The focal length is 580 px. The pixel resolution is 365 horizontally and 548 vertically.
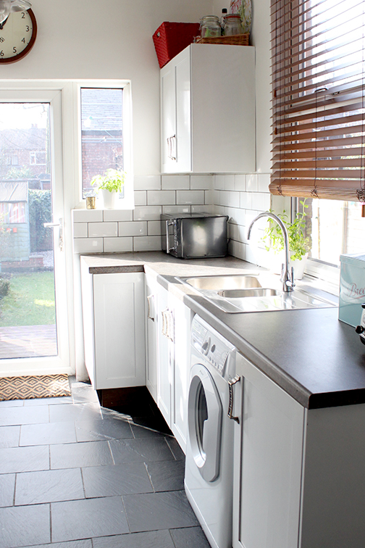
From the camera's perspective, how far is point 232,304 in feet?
7.95

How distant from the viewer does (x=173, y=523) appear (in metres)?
2.35

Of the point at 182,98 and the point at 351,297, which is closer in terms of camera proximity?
the point at 351,297

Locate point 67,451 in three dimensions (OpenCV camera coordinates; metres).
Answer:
(-0.58, 0.90, 2.95)

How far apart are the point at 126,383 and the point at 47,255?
3.59ft

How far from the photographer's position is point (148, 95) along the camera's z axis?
378 centimetres

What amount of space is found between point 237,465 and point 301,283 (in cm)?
112

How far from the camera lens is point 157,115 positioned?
12.5 feet

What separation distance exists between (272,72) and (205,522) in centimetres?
209

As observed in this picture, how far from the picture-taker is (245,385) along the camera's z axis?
5.76ft

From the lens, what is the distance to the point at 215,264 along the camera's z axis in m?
3.29

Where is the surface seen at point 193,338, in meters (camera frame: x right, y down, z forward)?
(0.04, 0.25, 2.26)

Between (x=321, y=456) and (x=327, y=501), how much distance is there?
12 centimetres

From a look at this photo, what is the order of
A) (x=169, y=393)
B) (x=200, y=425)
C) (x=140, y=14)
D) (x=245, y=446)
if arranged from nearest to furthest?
(x=245, y=446), (x=200, y=425), (x=169, y=393), (x=140, y=14)

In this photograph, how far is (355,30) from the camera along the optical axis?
7.04ft

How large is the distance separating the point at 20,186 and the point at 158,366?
5.36ft

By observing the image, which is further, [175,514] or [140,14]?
[140,14]

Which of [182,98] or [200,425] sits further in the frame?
[182,98]

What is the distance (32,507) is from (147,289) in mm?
1309

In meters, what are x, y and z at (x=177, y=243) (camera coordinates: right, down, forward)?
(-0.03, -0.19, 3.52)

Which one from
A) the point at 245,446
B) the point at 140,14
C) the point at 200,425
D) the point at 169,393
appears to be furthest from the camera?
the point at 140,14

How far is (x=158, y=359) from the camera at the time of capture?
10.0 feet

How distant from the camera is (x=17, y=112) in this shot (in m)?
3.77
